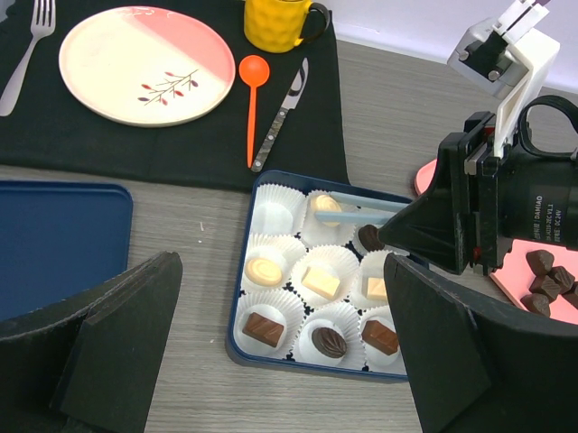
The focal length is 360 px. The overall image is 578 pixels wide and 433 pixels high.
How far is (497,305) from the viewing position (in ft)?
0.292

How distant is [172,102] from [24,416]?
414 millimetres

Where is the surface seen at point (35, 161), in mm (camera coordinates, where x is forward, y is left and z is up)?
(360, 261, 58)

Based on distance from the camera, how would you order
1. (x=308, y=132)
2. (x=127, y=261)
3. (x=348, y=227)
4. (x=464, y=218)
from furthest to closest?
(x=308, y=132)
(x=348, y=227)
(x=127, y=261)
(x=464, y=218)

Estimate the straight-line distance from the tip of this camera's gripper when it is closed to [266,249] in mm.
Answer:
219

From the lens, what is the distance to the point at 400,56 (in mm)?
585

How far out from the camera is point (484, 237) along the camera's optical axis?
0.221 meters

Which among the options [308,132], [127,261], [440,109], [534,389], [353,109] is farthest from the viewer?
[440,109]

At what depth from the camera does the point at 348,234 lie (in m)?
0.381

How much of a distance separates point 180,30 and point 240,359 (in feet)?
1.428

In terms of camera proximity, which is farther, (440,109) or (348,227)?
(440,109)

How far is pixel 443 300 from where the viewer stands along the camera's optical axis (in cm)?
9.5

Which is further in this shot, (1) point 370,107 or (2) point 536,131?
(2) point 536,131

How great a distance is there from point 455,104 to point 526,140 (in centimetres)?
38.2

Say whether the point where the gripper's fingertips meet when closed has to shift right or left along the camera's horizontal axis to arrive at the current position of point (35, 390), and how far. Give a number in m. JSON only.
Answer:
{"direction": "left", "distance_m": 0.043}

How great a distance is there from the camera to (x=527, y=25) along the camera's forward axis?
0.589 feet

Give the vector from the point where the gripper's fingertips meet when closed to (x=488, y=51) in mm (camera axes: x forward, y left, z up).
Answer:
(39, -110, 108)

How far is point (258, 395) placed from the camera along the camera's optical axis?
0.314 meters

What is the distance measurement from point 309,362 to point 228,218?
168 millimetres

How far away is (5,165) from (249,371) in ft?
1.059

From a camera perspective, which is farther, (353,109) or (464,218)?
(353,109)

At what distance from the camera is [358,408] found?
0.326m

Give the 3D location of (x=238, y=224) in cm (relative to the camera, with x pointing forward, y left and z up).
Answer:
(38.5, 5.5, -0.6)

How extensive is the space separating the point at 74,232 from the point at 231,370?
0.660ft

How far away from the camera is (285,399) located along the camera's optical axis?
0.317m

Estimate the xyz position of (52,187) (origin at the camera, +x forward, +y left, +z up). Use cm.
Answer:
(35.6, 24.1, 3.2)

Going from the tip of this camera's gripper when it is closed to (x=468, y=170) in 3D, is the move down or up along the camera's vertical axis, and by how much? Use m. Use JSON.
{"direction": "up", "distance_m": 0.046}
